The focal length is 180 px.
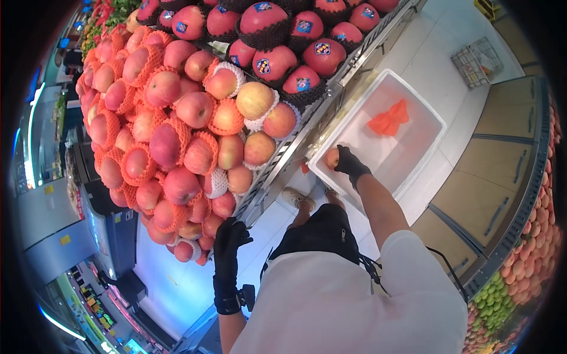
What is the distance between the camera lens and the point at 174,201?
35.8 cm

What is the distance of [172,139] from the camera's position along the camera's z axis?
290 mm

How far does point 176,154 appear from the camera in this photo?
12.47 inches

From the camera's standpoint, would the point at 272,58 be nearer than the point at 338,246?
Yes

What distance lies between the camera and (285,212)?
149.5 cm

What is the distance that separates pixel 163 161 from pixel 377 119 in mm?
721

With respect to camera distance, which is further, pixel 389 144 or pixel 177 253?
pixel 389 144

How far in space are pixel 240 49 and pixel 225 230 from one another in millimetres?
421

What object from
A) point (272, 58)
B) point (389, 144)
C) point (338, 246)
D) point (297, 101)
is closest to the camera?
point (272, 58)

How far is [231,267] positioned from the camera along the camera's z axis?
38.5cm

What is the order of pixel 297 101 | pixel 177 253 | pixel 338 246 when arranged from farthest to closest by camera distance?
pixel 177 253
pixel 338 246
pixel 297 101

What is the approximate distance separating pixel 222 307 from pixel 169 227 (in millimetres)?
236

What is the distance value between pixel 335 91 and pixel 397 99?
1.347 ft

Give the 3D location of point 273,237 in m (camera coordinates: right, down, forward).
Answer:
(-0.151, 0.452, 1.524)

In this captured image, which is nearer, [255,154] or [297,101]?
[297,101]

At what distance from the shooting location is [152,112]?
0.989 ft

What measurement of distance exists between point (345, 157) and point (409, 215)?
44.13 inches

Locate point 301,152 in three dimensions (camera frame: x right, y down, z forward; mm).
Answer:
(41, -126, 697)

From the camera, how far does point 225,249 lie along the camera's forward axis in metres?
0.370

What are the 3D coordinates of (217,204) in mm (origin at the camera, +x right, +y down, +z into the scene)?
(-208, 54, 488)

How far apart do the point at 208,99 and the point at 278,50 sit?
17.8 cm

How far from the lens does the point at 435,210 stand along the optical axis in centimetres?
103.5

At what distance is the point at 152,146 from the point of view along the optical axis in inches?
11.07
